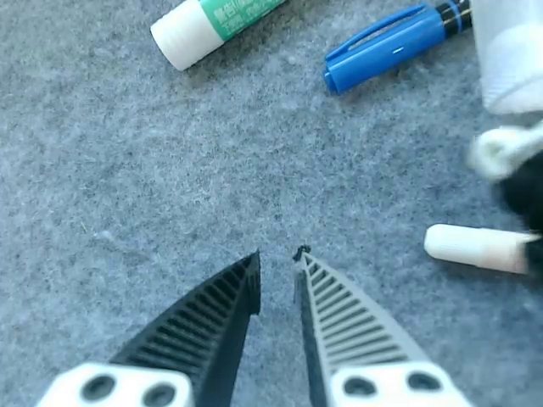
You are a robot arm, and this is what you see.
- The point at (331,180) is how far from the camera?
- About 0.157 metres.
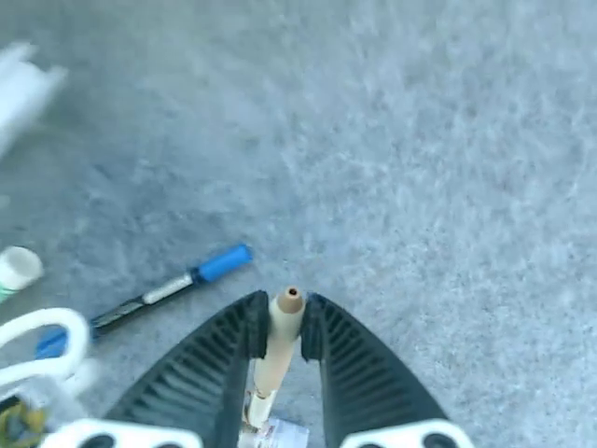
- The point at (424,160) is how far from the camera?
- About 0.192 metres.
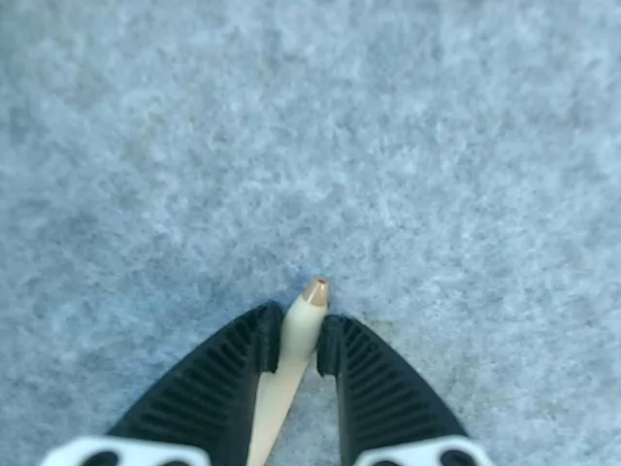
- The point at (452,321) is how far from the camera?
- About 0.120 metres.
